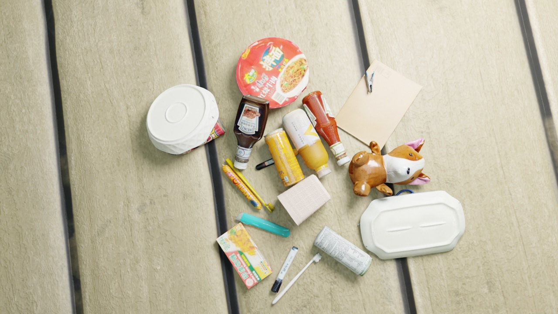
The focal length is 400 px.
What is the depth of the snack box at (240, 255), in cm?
105.8
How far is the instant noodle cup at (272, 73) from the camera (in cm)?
107.7
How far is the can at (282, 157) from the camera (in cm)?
104.1
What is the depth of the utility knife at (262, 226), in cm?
106.9
